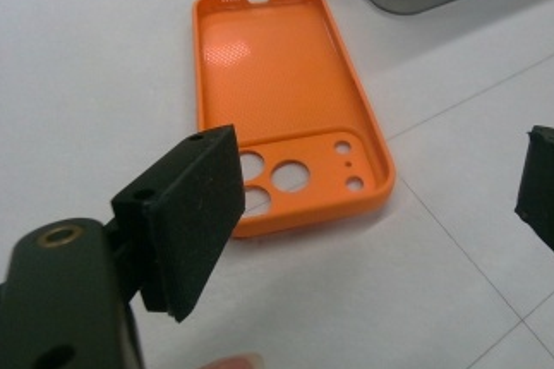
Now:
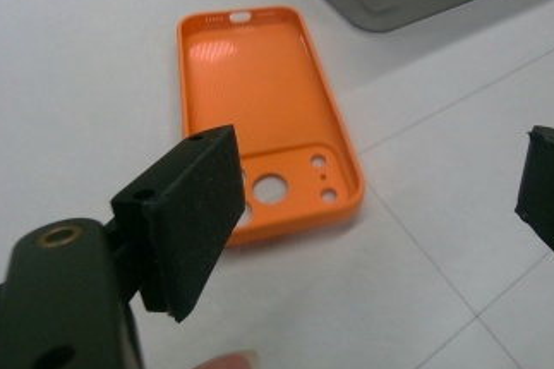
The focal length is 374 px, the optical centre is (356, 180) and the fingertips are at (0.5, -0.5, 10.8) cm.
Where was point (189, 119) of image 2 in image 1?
[204, 105]
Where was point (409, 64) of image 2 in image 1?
[438, 48]
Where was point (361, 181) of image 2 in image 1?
[390, 169]
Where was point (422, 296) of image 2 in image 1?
[460, 296]
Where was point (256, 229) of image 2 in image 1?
[275, 219]
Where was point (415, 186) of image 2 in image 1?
[449, 176]
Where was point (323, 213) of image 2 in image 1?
[348, 203]
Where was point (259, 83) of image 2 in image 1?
[279, 66]
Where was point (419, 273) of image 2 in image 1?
[456, 271]
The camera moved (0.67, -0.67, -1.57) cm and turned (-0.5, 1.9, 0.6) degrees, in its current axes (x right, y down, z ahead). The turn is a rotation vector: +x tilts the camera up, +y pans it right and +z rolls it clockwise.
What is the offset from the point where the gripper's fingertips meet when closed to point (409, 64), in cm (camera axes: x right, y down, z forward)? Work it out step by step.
Match in image 1: (438, 48)
Lens distortion: small
With the camera's turn undone = (438, 48) rotated by (0.5, -1.9, -0.6) degrees = (424, 44)
Disparity in y = 44 - 64 = -20 px
Pixels from centre = 44 - 180 = -136 px
Depth = (focal length · move down - pixels from centre · move ahead) / disparity = (374 · (-0.67) - (-136) · (-1.57)) / (-20) = (-250.58 - 213.52) / (-20) = -464.1 / (-20) = 23.2 cm
Right of the camera = (x - centre x) · depth / focal length = (409 - 356) · 23.2 / 374 = 3.3 cm
Down from the camera = (y - centre y) · depth / focal length = (64 - 180) · 23.2 / 374 = -7.2 cm
From the fingertips = (right, down, depth) - fingertips = (3.3, -7.2, 23.2) - (0.5, -0.5, 10.8) = (2.8, -6.7, 12.4) cm
Would closing now pinch that exact spot? no
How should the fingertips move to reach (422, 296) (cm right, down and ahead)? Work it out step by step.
Match in image 1: (460, 296)
Lens distortion: small
With the camera's turn undone = (460, 296) rotated by (0.5, -1.9, -0.6) degrees = (448, 290)
Disparity in x = 448 - 422 = 26 px
Pixels from centre = 448 - 356 = 92 px
Depth = (focal length · move right - pixels from centre · move ahead) / disparity = (374 · 0.67 - 92 · (-1.57)) / 26 = (250.58 - (-144.44)) / 26 = 395.02 / 26 = 15.2 cm
Right of the camera = (x - centre x) · depth / focal length = (422 - 356) · 15.2 / 374 = 2.7 cm
Down from the camera = (y - centre y) · depth / focal length = (296 - 180) · 15.2 / 374 = 4.7 cm
From the fingertips = (right, down, depth) - fingertips = (2.7, 4.7, 15.2) - (0.5, -0.5, 10.8) = (2.2, 5.2, 4.4) cm
Would closing now pinch that exact spot? no
